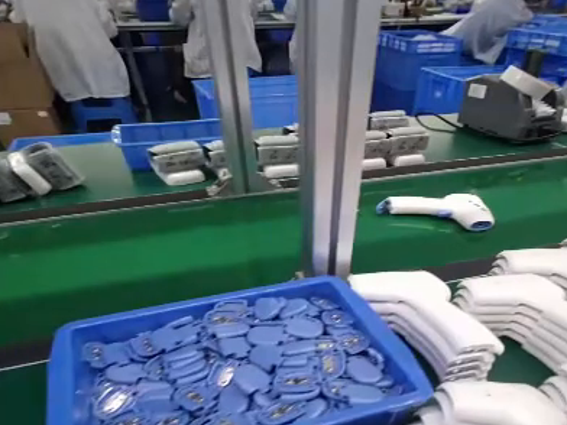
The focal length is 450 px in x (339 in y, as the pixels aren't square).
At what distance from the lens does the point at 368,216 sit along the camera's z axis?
712mm

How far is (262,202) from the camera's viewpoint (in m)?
0.778

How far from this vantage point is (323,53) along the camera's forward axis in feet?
1.026

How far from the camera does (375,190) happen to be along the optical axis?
1.045 meters

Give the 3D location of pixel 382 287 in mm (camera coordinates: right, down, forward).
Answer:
(95, 95, 417)

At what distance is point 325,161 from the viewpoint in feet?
1.174

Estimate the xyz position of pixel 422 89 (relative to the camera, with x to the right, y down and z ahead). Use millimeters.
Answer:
(727, -816, 2548)

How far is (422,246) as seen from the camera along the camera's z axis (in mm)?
658

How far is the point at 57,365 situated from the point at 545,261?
45.9 centimetres

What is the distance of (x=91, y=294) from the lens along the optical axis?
0.721m

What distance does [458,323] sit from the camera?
1.160 feet

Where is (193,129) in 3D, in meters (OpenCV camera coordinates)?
(-0.169, -0.201, 0.959)

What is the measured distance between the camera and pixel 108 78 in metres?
3.393
